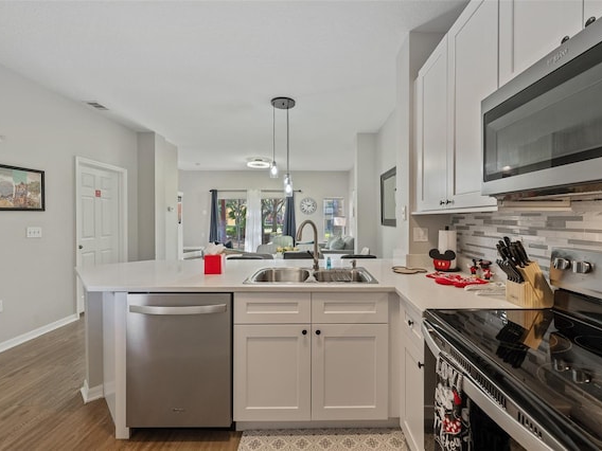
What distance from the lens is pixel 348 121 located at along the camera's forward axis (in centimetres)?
452

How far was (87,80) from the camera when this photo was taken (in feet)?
10.9

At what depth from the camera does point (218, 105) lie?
154 inches

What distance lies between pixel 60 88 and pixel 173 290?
316 centimetres

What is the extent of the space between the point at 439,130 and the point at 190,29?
1.90 metres

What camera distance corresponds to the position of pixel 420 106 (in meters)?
2.16

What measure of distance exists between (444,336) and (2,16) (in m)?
3.37

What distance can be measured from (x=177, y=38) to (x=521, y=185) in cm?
256

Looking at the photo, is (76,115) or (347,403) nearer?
(347,403)

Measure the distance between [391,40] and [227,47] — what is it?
1292 mm

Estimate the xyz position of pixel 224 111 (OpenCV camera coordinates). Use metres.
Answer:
(-0.97, -1.44, 4.13)

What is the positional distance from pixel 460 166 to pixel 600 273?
75 cm

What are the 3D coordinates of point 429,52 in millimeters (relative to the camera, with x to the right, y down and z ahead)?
(936, -1257, 2326)

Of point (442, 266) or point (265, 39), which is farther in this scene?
point (265, 39)

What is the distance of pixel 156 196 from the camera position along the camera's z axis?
523 cm

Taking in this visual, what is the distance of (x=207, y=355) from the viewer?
1789 millimetres

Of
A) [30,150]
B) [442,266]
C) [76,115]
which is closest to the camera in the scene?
[442,266]

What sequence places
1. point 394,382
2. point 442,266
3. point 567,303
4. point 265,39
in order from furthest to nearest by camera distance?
point 265,39 → point 442,266 → point 394,382 → point 567,303

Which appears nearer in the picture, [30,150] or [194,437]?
[194,437]

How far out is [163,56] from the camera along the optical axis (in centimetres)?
277

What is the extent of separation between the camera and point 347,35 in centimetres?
244

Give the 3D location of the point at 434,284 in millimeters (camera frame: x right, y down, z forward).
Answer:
(738, 326, 1775)

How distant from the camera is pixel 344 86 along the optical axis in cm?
334
